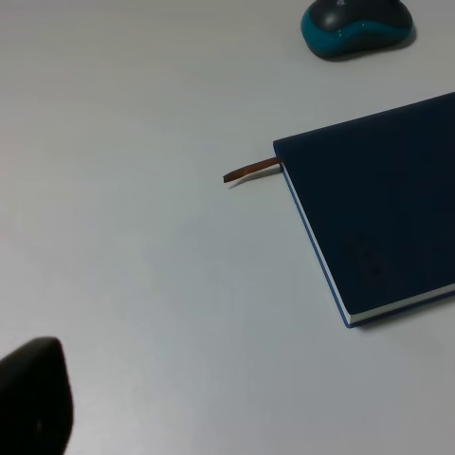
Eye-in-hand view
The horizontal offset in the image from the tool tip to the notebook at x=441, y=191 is 10.8 cm to the right.
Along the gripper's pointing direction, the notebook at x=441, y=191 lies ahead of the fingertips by 28.1 cm.
